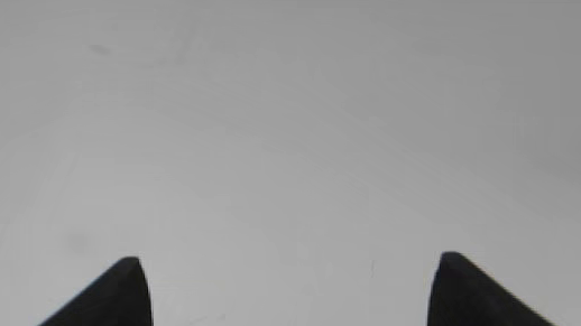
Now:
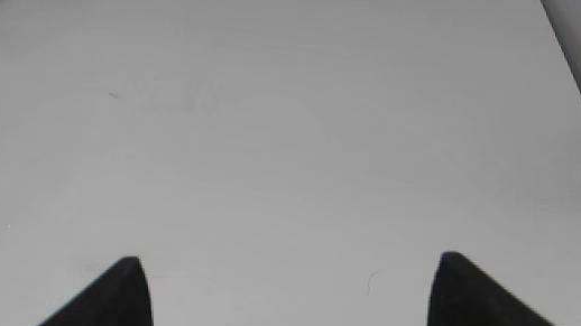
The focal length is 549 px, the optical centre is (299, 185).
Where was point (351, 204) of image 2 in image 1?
[355, 174]
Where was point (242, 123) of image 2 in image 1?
[238, 80]
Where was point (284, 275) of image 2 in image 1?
[283, 254]
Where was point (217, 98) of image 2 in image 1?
[209, 49]
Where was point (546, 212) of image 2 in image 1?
[564, 182]
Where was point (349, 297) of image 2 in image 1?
[351, 278]
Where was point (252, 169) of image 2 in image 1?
[249, 135]
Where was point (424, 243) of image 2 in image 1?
[432, 218]
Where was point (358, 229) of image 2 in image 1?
[362, 202]
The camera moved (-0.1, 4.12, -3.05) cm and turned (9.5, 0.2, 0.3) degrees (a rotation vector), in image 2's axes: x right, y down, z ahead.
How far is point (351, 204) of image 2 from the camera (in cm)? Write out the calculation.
In image 1: (355, 174)
Lens distortion: small
Without the rotation = (355, 174) rotated by (-9.5, -0.2, -0.3) degrees = (354, 265)
Disparity in y = 265 − 204 = 61 px
Pixels from centre = 265 − 185 = 80 px
Depth = (focal length × move down − pixels from centre × move ahead) / disparity = (549 × 4.12 − 80 × (-3.05)) / 61 = (2261.88 − (-244)) / 61 = 2505.88 / 61 = 41.1 cm
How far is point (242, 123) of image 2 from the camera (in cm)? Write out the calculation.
In image 1: (238, 80)
Lens distortion: small
Without the rotation = (238, 80) rotated by (-9.5, -0.2, -0.3) degrees = (237, 173)
Disparity in y = 173 − 123 = 50 px
Pixels from centre = 173 − 185 = -12 px
Depth = (focal length × move down − pixels from centre × move ahead) / disparity = (549 × 4.12 − (-12) × (-3.05)) / 50 = (2261.88 − 36.6) / 50 = 2225.28 / 50 = 44.5 cm
